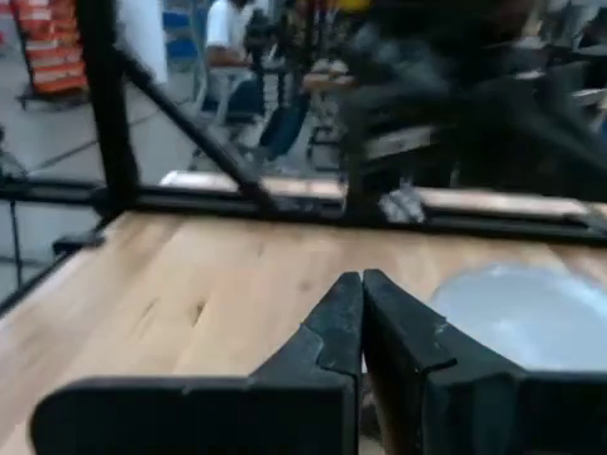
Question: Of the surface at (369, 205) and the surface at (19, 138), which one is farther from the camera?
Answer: the surface at (19, 138)

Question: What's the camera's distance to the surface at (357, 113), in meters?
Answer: 0.187 m

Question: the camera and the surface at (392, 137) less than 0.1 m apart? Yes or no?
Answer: no

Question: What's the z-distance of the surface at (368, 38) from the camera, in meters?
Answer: 0.263 m

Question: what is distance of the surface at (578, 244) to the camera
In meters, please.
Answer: 0.561 m

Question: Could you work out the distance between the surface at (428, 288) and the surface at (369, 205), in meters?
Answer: 0.171 m

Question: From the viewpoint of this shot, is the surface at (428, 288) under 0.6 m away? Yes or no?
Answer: yes

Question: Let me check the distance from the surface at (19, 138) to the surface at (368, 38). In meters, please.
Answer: 3.678 m

